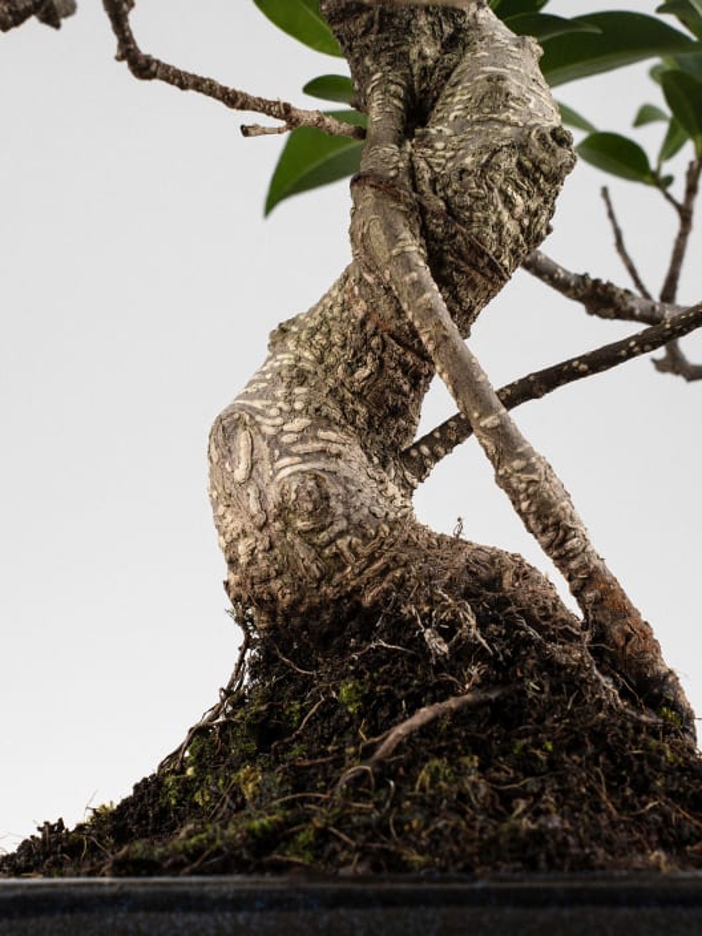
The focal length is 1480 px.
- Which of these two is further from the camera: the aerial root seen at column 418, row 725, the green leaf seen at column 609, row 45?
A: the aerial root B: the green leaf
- B
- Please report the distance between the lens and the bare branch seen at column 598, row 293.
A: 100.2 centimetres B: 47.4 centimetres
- B
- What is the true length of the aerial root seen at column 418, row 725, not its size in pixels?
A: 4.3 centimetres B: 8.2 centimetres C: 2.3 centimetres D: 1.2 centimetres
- A
